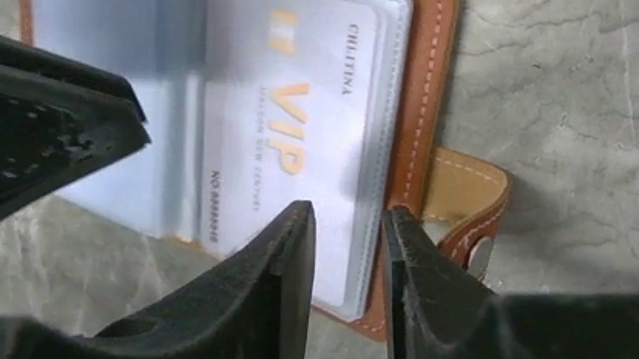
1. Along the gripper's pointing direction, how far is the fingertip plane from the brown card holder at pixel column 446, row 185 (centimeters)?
0.8cm
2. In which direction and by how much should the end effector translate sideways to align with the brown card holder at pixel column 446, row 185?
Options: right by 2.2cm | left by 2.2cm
right by 2.2cm
